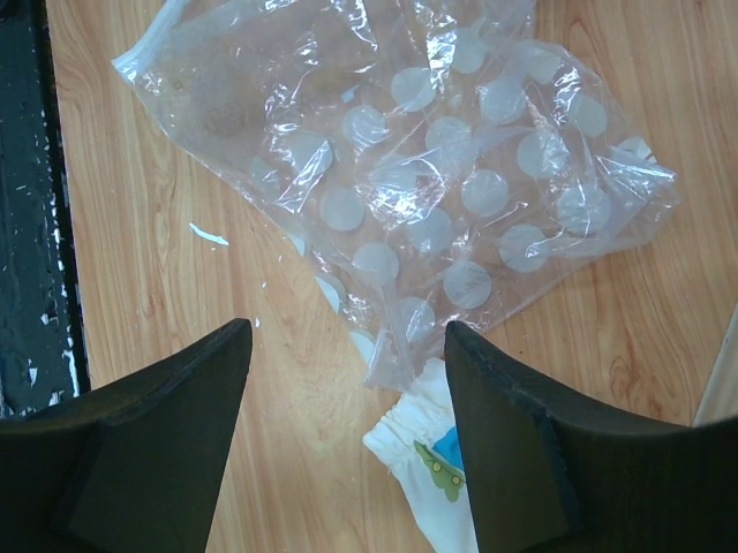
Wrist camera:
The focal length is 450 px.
The image puts the spot at pixel [331, 296] at a depth of 284 millimeters.
Comparing the spot at pixel [270, 21] with the spot at pixel [542, 388], the nearer to the camera is the spot at pixel [542, 388].
When the spot at pixel [203, 358] and the spot at pixel [446, 303] are compared by camera distance, the farther is the spot at pixel [446, 303].
